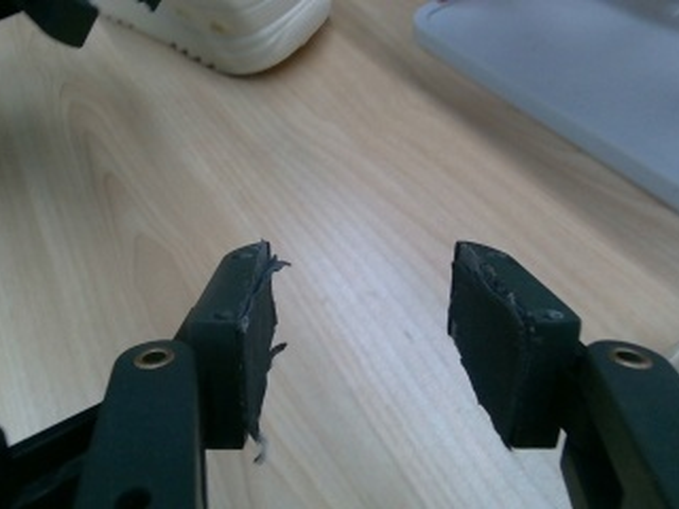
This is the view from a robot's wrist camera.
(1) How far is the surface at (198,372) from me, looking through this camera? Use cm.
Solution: 7.1
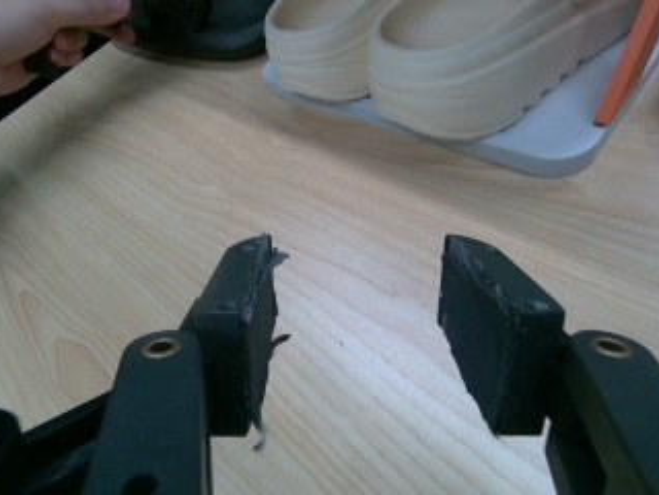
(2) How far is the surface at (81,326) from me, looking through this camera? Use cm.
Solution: 25.4
